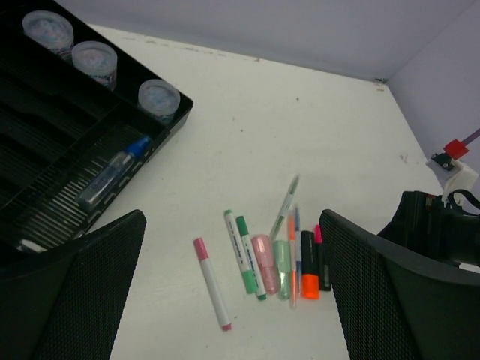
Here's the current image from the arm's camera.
Query: If a robot used the pink-capped pen seen at <211, 282>'s position as its estimate of where the blue pen seen at <112, 168> is, which way would that estimate be off in the image, right or left?
Result: Right
Query: If you pull the blue pen seen at <112, 168> toward the centre of the photo, on which side of it are you, left or right?
Result: Right
Query: In a Cartesian frame with y pointing up over the image, would subtracting the y of the pink-capped pen seen at <211, 282> from the y of the blue pen seen at <112, 168> give a negative or positive number?
Result: Positive
Query: Which of the blue pen seen at <112, 168> or the pink-capped pen seen at <211, 282> survives longer if the picture is cropped upward from its bottom?
Result: The blue pen
